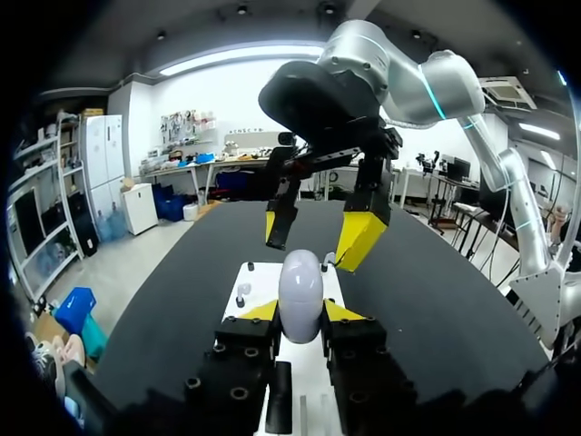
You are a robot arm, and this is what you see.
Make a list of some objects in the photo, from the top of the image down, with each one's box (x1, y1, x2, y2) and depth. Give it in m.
blue plastic bin: [195, 154, 214, 164]; 2.353 m
black computer monitor: [447, 157, 470, 182]; 2.056 m
blue plastic bin: [162, 195, 185, 222]; 2.199 m

